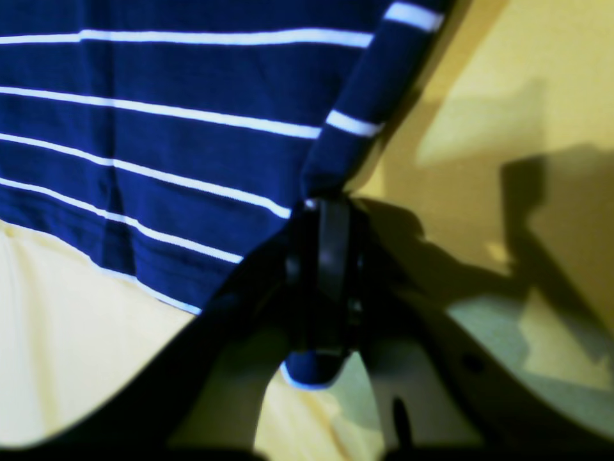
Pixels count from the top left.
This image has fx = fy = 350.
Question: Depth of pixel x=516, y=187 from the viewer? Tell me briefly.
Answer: Approximately 9.3 centimeters.

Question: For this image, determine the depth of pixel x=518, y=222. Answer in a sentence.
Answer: The depth is 9.5 centimeters.

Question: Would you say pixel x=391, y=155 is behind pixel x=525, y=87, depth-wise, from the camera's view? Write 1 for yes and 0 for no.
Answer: 1

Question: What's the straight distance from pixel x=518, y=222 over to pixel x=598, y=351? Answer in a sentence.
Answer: I get 4.2 centimeters.

